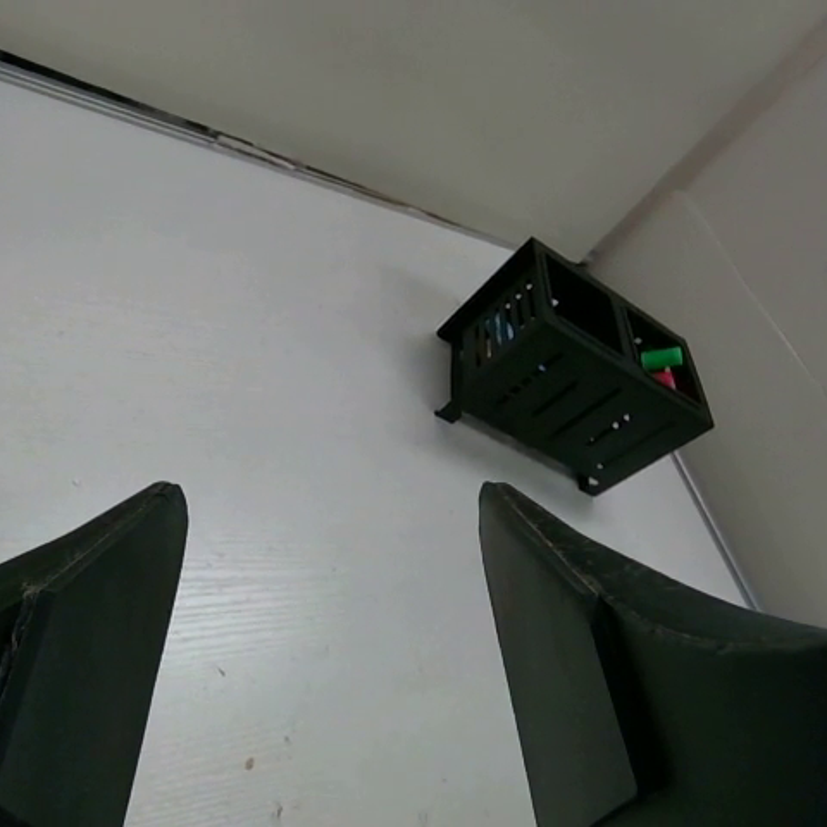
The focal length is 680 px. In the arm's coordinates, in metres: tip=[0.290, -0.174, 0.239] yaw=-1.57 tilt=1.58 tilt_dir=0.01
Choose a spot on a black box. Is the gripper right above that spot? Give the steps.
Black box: at (548, 345)
Spot straight below the gripper: (77, 739)
Error right in the image ≈ 0.238 m
Error up in the image ≈ 0.278 m
Image right, in the arm's axes = (cos(yaw), sin(yaw)) = (cos(-1.57), sin(-1.57)) = (0.001, -1.000)
Image up, in the arm's axes = (-sin(yaw), cos(yaw)) = (1.000, 0.001)
Move = error right · image right + error up · image up = 0.238 · (0.001, -1.000) + 0.278 · (1.000, 0.001) = (0.278, -0.238) m
Goal = tip + move = (0.290, -0.174) + (0.278, -0.238) = (0.568, -0.412) m
Length of the move = √(0.278² + (-0.238)²) = 0.366 m
Lined up (within 0.02 m)? 0.366 ≥ 0.02, so no
